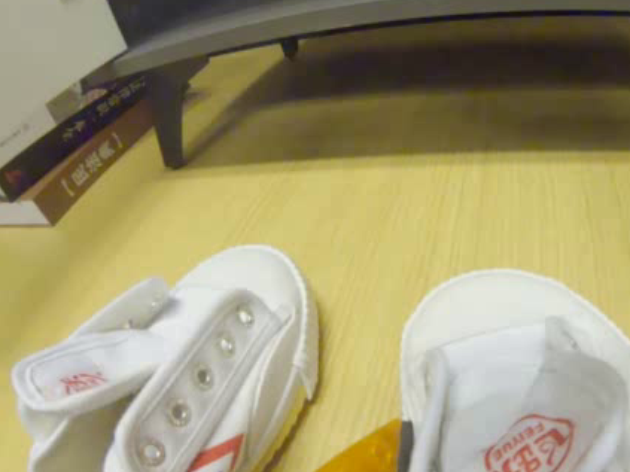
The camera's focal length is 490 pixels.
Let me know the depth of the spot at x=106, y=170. 47.0cm
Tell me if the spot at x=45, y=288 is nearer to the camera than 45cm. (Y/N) Y
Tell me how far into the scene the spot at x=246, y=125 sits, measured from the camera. 43.1cm
